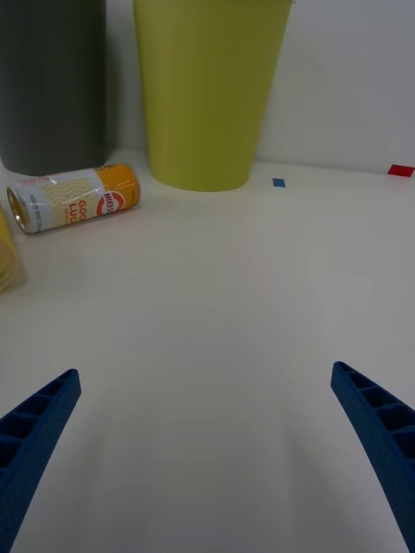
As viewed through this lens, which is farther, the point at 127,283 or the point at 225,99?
the point at 225,99

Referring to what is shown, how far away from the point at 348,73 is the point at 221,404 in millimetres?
572

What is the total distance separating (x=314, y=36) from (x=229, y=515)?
622 mm

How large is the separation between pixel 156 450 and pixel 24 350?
0.118 metres

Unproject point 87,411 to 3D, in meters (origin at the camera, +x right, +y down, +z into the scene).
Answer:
(-0.070, 0.079, 0.199)

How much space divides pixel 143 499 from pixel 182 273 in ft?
0.630

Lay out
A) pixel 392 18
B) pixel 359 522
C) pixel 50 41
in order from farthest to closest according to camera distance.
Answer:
1. pixel 392 18
2. pixel 50 41
3. pixel 359 522

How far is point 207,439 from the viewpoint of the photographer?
0.192m

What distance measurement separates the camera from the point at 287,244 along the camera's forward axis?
38.3cm

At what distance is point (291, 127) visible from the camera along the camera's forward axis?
60.1 cm

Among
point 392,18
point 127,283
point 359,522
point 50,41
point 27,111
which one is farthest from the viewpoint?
point 392,18

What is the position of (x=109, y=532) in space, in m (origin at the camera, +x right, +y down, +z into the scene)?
(-0.044, 0.116, 0.152)

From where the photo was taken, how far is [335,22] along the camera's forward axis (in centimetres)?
50.4

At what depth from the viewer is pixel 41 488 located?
164 millimetres

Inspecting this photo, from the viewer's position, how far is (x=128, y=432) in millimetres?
191

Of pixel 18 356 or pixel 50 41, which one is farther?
pixel 50 41

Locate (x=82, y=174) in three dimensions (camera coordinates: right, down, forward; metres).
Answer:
(-0.136, -0.113, 0.372)

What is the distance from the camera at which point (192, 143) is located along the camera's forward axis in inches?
17.61

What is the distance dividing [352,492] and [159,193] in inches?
15.82

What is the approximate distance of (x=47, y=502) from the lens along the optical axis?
0.160 metres

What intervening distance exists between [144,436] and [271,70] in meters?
0.443

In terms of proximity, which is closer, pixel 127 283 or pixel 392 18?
pixel 127 283

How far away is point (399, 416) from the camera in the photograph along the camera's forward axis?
0.117 meters
